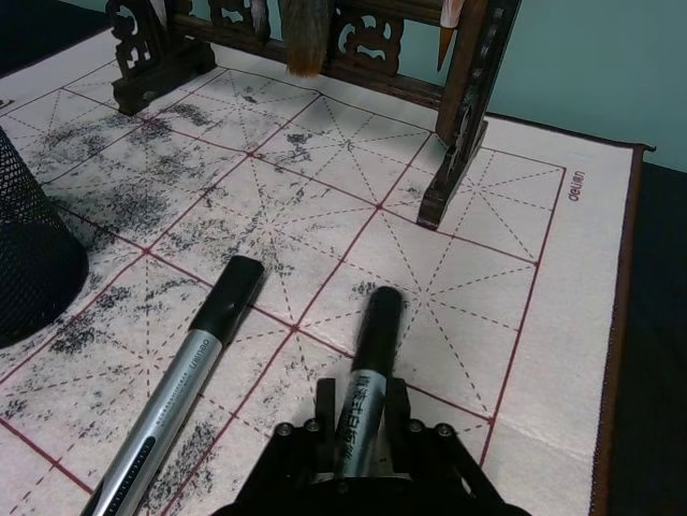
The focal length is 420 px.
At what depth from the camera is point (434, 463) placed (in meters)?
0.122

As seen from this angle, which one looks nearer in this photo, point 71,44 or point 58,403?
point 58,403

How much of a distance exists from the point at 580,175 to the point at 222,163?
0.245 meters

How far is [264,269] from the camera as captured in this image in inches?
8.79

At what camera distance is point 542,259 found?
23.9 centimetres

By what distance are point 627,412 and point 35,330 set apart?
0.275m

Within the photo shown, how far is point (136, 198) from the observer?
26.7cm

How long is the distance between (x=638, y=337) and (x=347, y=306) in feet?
0.472

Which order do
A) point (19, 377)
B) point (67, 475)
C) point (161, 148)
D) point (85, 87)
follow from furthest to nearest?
point (85, 87)
point (161, 148)
point (19, 377)
point (67, 475)

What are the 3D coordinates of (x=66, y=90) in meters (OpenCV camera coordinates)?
(-0.230, -0.140, 0.350)

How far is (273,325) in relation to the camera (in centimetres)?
21.0

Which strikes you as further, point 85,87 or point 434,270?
point 85,87

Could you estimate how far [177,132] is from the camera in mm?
314

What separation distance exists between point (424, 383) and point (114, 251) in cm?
18.3

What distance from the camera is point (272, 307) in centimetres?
21.6

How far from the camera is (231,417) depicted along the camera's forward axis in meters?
0.180

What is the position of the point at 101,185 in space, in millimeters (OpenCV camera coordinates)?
(-156, -47, 274)

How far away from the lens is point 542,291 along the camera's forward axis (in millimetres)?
224

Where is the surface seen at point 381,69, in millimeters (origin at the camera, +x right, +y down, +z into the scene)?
(25, -115, 257)

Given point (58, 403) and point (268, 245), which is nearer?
point (58, 403)

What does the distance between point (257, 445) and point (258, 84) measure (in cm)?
29.6

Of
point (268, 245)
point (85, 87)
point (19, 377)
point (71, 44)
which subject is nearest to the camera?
point (19, 377)

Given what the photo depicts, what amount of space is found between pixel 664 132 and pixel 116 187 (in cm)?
38.3
